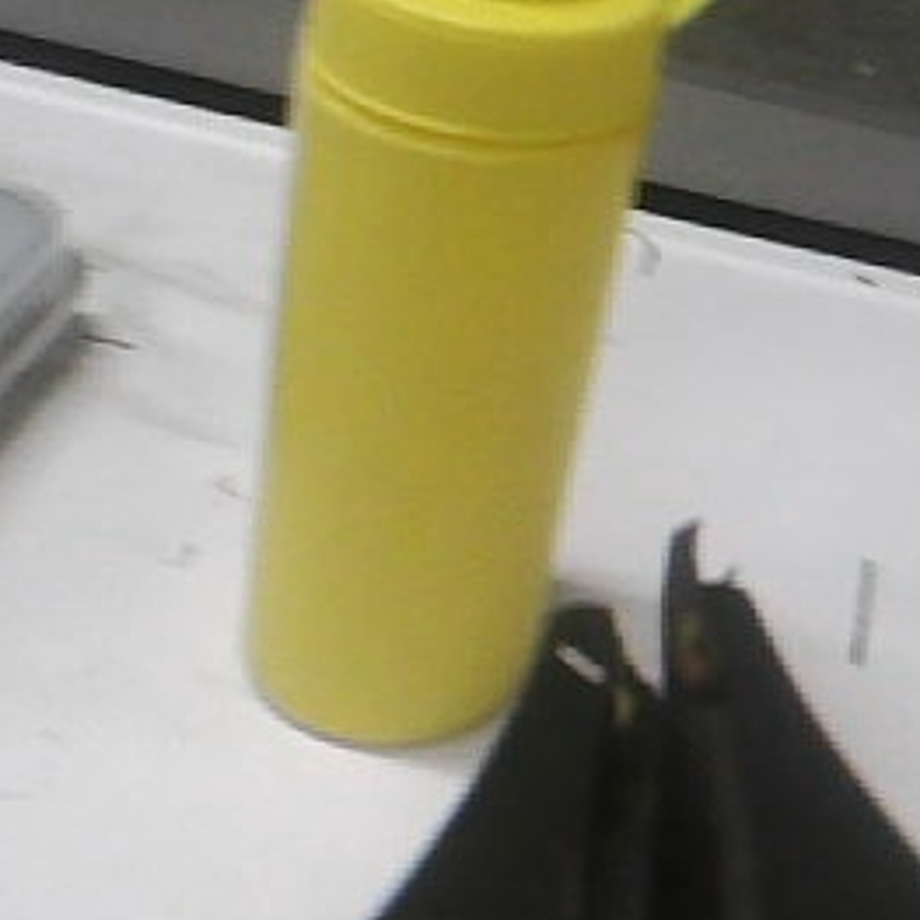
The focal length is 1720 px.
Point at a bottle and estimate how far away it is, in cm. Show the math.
Position in the image: (487, 22)
Endpoints: (301, 63), (635, 187)
Apparent size = √((635 − 301)² + (187 − 63)²) = 356 px
Real size ≈ 6.0 cm
Depth = focal length × real size ÷ apparent size = 1720 × 6.0 ÷ 356 = 29.0 cm
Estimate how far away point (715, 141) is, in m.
0.553
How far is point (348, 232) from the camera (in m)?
0.286
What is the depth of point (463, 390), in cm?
29.5
